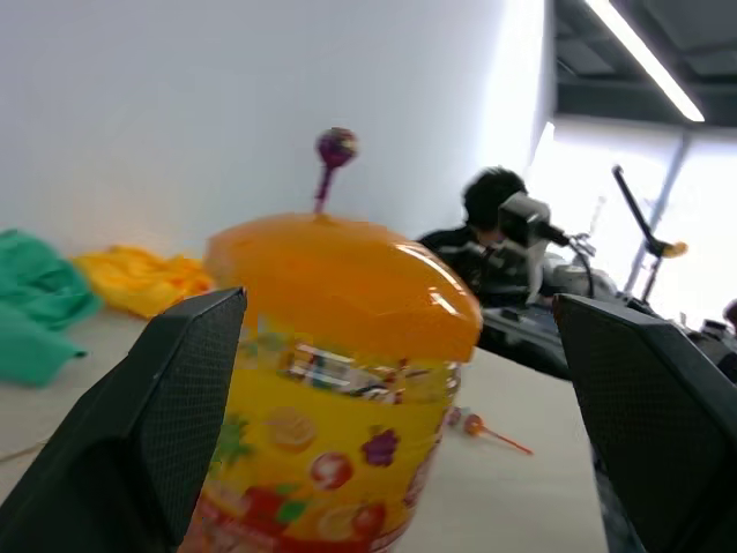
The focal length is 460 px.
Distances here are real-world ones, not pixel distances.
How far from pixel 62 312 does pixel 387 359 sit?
0.423 metres

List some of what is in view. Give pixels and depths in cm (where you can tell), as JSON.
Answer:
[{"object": "ceiling strip light", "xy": [640, 52]}, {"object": "jar", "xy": [335, 382], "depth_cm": 17.1}]

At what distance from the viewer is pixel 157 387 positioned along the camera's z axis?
2.38 inches

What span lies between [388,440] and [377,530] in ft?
0.148

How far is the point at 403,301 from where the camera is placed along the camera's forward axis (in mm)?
175

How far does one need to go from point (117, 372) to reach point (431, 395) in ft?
0.450

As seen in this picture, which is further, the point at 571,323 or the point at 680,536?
the point at 571,323

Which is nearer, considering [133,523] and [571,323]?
[133,523]

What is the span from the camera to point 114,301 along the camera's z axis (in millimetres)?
537

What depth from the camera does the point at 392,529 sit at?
0.196m

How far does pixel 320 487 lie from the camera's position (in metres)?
0.178

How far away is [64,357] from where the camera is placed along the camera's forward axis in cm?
36.8

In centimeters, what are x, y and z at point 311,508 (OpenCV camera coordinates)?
(-2.3, 9.3, 18.0)

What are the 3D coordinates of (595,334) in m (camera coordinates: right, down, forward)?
(0.042, 0.011, 0.084)

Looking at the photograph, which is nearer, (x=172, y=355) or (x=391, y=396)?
(x=172, y=355)

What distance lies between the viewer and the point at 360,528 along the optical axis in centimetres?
18.7

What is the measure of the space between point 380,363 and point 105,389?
11.9 cm

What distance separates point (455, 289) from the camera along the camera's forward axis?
0.195 meters
